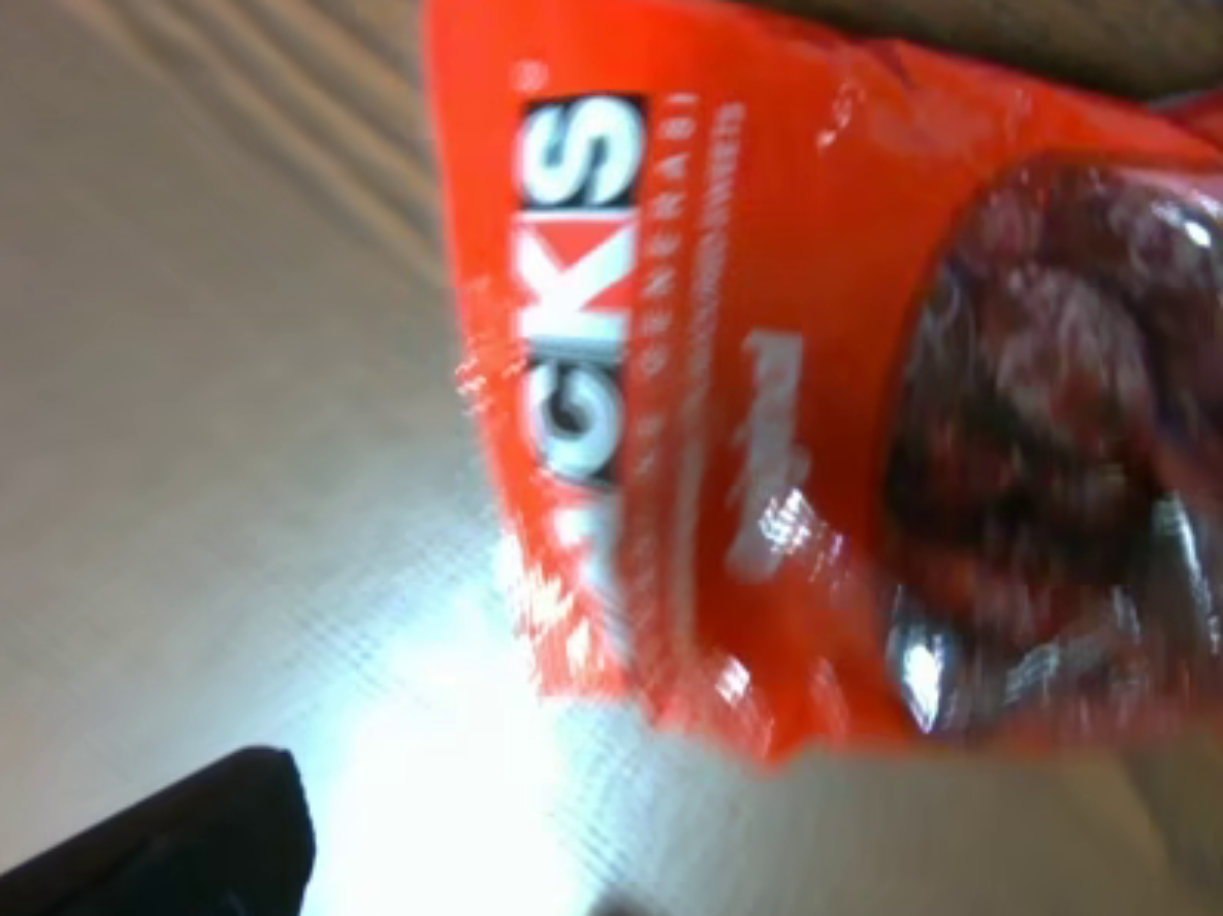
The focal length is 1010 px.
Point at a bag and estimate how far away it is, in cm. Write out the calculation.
Location: (976, 360)
Opposite edges: (960, 740), (989, 66)
Apparent size = √((989 - 960)² + (740 - 66)²) = 675 px
Actual size ≈ 8.6 cm
Depth = focal length · actual size / apparent size = 1010 · 8.6 / 675 = 12.9 cm
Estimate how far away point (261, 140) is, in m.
0.17
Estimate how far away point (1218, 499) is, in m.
0.12
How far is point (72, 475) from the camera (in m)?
0.17
